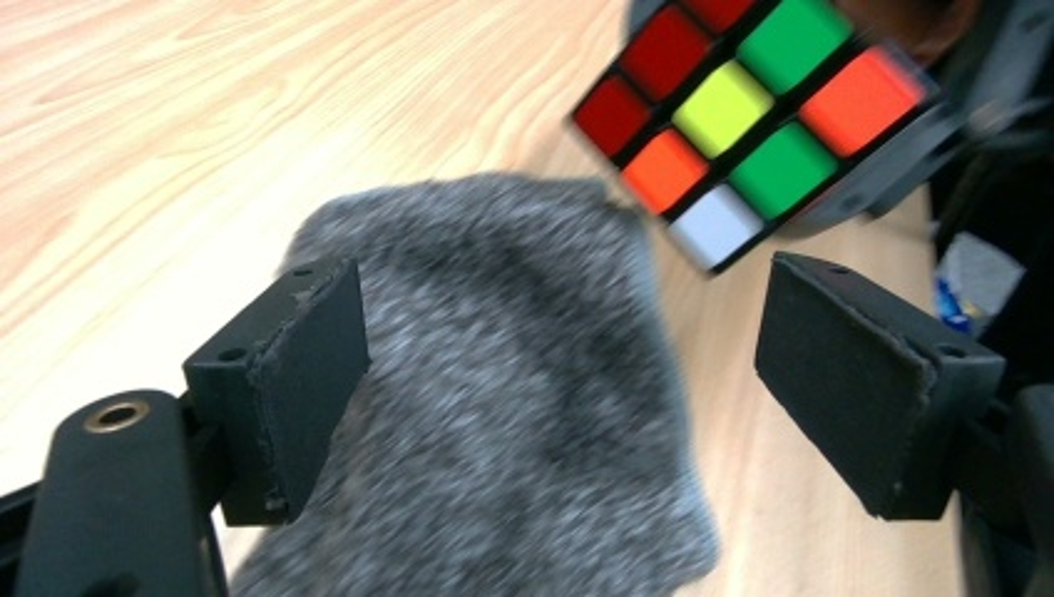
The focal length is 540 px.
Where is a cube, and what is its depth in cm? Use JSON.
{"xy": [756, 113], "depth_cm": 11.7}
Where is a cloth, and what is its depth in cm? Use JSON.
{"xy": [498, 411], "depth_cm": 18.4}
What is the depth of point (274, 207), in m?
0.228
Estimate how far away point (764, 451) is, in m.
0.209
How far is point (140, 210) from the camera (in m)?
0.213
